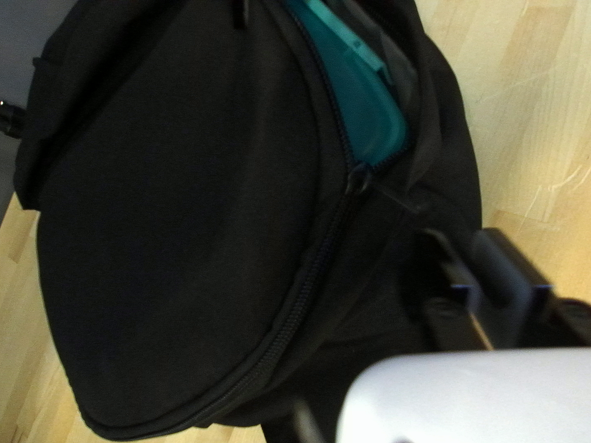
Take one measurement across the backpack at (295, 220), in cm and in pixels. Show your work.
True span ≈ 29.4 cm
Edge pixels: (39, 220), (480, 220)
Span in the image = 480 - 39 = 441 px
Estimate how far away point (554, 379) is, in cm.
7.6
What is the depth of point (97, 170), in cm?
27.2
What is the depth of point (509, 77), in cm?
26.9
